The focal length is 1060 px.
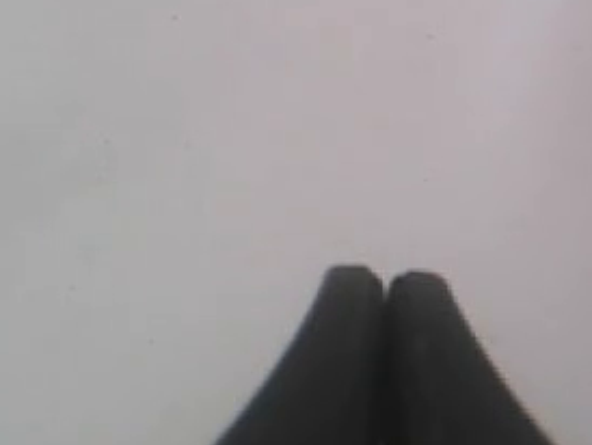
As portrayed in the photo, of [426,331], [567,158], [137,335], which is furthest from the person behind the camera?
[567,158]

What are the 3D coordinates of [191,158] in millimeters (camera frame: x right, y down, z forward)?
(-36, -22, 373)

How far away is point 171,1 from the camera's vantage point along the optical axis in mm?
438

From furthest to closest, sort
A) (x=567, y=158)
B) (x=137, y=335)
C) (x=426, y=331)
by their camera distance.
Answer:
(x=567, y=158)
(x=137, y=335)
(x=426, y=331)

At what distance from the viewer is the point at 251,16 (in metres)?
0.434

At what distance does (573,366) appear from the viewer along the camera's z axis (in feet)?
1.047

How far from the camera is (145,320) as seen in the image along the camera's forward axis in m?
0.324

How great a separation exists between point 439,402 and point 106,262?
25.8 centimetres

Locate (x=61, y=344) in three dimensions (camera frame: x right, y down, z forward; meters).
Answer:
(-0.066, 0.033, 0.318)

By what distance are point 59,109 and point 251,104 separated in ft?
0.223

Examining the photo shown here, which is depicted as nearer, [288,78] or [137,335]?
[137,335]

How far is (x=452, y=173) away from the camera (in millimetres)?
375

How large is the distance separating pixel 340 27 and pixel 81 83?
4.21 inches

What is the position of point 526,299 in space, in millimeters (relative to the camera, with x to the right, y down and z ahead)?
(72, 24, 336)

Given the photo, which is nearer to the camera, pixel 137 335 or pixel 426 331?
pixel 426 331

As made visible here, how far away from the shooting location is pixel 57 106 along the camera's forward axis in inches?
15.28

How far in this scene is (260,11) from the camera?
1.434ft

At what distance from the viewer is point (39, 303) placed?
0.327 metres

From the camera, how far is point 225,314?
1.073ft

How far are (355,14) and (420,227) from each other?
0.124 metres

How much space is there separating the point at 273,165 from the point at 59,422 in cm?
11.5

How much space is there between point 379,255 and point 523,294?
23.5cm

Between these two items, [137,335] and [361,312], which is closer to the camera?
[361,312]
